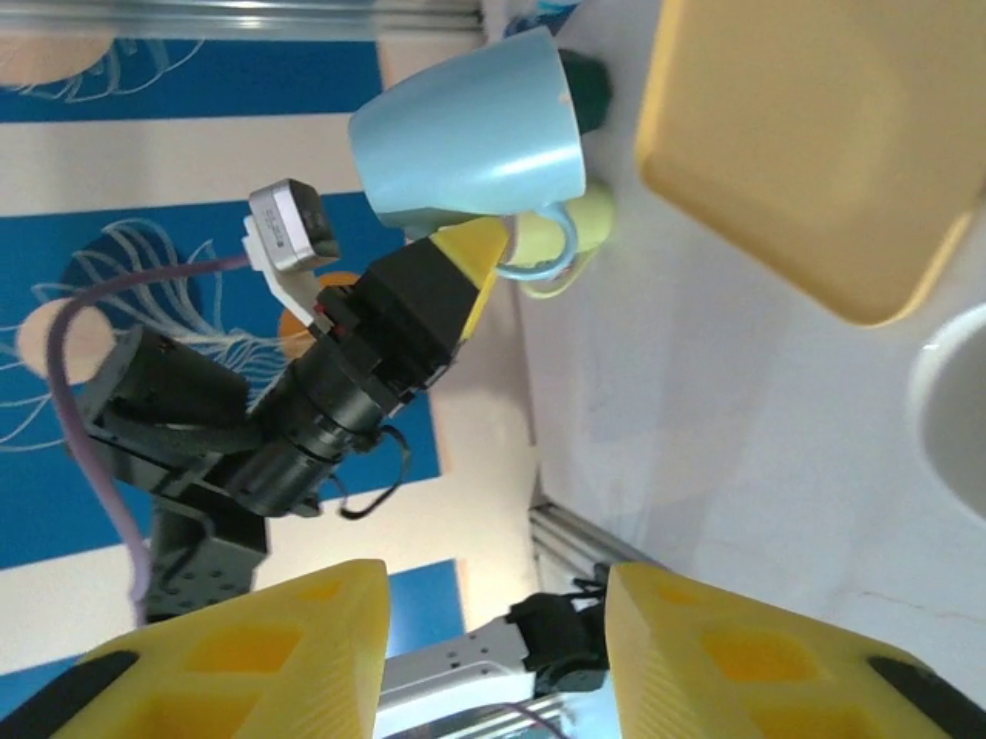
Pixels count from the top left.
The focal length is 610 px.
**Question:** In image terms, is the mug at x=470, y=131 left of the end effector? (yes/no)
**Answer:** yes

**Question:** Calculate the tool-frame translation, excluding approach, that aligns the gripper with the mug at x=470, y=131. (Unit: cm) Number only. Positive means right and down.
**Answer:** [-1, -5]

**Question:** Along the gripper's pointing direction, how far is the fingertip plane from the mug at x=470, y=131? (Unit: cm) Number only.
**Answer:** 22

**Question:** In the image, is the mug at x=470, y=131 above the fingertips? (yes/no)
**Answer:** yes

